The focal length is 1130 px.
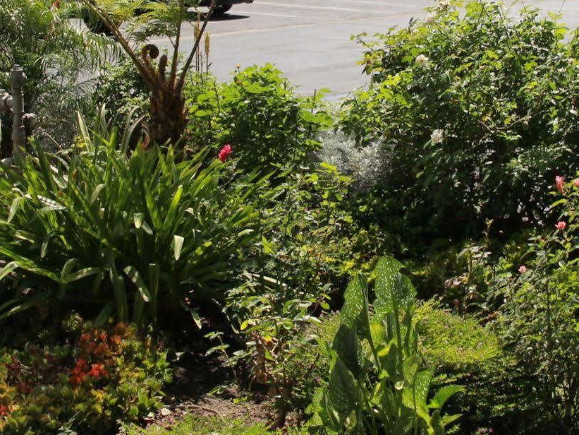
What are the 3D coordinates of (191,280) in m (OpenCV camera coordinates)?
(-0.43, 0.27, 4.96)

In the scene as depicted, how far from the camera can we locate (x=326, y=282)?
5.43 m

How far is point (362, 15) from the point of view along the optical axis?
80.4 ft

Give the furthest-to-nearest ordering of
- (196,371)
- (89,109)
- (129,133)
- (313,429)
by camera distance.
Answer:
(89,109)
(129,133)
(196,371)
(313,429)

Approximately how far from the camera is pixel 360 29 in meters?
21.1

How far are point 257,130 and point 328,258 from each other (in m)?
1.24

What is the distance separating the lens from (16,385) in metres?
4.34

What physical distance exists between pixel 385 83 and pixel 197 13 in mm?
1302

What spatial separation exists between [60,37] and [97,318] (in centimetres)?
279

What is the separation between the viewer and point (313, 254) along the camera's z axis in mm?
5281

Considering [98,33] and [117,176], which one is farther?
[98,33]

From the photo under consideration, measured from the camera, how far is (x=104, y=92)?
6.98 meters

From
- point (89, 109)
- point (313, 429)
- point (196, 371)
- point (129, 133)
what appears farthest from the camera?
point (89, 109)

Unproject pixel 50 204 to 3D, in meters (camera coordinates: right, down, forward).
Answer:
(-1.03, -0.06, 4.92)

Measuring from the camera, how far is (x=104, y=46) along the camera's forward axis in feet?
23.6

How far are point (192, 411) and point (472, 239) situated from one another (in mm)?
2049

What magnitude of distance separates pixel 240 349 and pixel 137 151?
3.27 ft

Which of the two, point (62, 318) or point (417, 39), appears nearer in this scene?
point (62, 318)

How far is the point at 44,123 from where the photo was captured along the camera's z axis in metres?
6.72

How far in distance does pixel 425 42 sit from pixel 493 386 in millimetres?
2736

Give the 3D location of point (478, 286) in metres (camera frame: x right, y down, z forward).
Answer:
(0.88, 0.32, 5.21)

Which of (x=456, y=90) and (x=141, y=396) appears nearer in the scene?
(x=141, y=396)

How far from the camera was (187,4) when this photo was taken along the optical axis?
6488 mm
